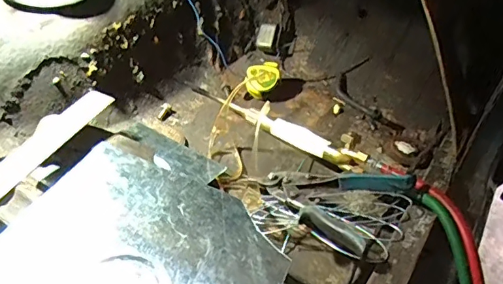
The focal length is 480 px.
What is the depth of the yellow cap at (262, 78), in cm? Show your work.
Endpoints: (261, 64), (261, 99)
Actual size ≈ 6.4 cm
Size in the image = 99 - 64 = 35 px
Depth = focal length · actual size / size in the image = 480 · 6.4 / 35 = 87.8 cm
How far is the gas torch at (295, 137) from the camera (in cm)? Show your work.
Endpoints: (227, 103), (361, 165)
Actual size ≈ 23.2 cm
Size in the image = √((361 - 227)² + (165 - 103)²) = 148 px
Depth = focal length · actual size / size in the image = 480 · 23.2 / 148 = 75.2 cm
